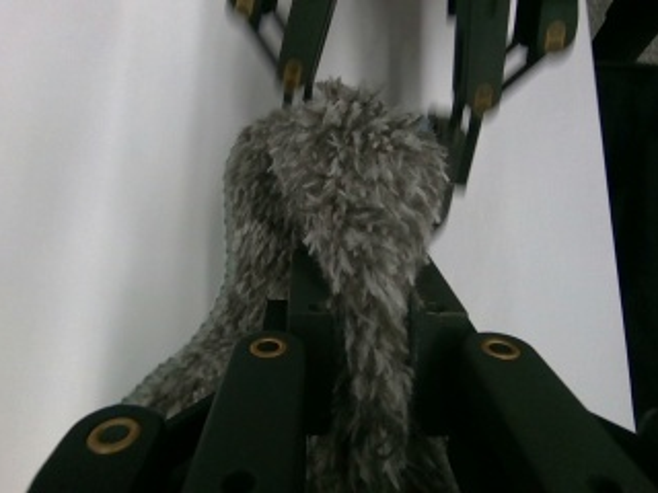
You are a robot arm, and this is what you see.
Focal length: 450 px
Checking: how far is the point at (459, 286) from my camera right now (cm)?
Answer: 18.3
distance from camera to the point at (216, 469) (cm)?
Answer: 4.9
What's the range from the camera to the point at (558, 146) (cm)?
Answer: 19.4
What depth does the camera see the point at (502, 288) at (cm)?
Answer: 18.3
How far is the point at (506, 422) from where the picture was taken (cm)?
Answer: 5.8
